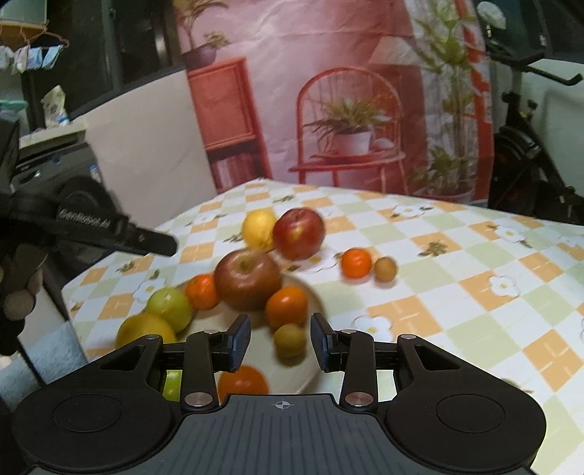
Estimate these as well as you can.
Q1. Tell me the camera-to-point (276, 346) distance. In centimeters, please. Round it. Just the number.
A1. 21

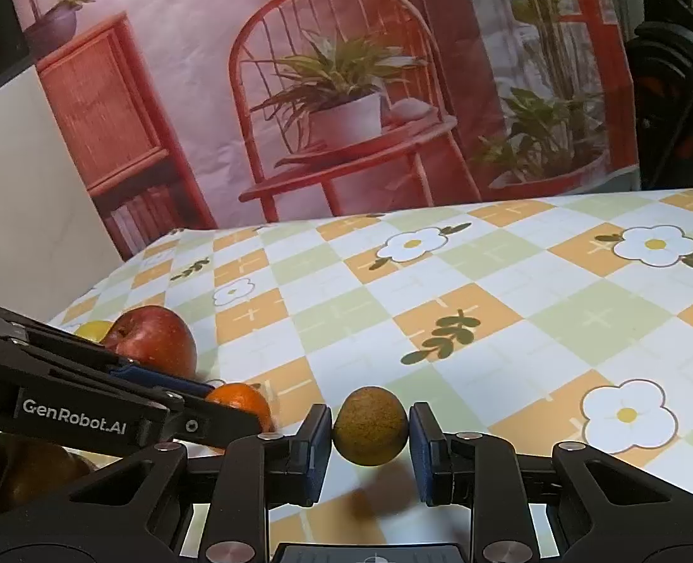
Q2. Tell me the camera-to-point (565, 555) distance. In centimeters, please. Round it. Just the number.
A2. 5

